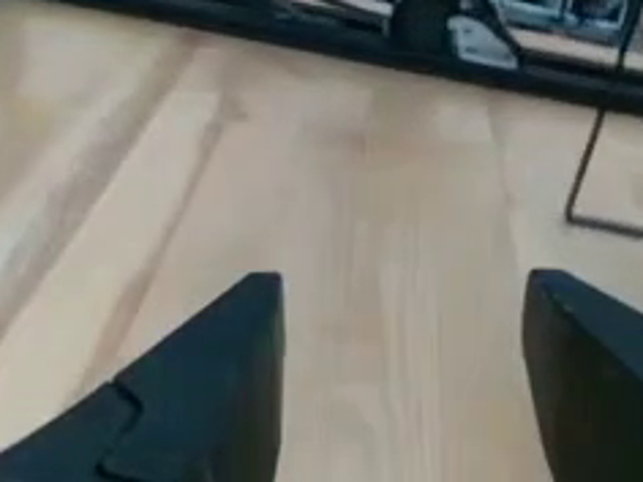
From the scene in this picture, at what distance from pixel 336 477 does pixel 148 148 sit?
0.275 meters

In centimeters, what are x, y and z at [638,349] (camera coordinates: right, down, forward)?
(2.9, 1.0, 8.3)

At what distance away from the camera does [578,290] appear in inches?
3.91

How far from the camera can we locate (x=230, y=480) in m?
0.076

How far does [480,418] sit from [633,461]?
1.047ft

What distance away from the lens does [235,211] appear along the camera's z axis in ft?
1.652

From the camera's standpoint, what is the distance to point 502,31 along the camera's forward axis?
749 millimetres

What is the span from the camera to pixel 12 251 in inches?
17.12

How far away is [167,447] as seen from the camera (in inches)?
2.55

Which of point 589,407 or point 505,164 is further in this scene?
point 505,164

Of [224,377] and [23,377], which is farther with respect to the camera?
[23,377]

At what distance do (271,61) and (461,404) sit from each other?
1.292ft

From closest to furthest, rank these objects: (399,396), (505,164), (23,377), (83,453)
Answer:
(83,453) → (23,377) → (399,396) → (505,164)

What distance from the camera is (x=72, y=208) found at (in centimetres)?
47.4

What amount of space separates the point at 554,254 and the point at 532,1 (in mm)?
2010

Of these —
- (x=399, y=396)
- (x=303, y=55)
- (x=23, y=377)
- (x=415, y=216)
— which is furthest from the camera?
(x=303, y=55)

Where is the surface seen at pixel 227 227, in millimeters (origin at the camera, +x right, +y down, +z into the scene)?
(-52, -8, 485)

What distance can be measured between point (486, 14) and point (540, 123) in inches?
4.69

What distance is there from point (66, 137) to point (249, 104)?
5.56 inches

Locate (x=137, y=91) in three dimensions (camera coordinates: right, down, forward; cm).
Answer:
(-13.0, -10.7, 61.8)

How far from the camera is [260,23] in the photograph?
29.02 inches

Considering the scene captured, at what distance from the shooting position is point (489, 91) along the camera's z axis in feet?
2.428

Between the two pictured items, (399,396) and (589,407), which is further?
(399,396)
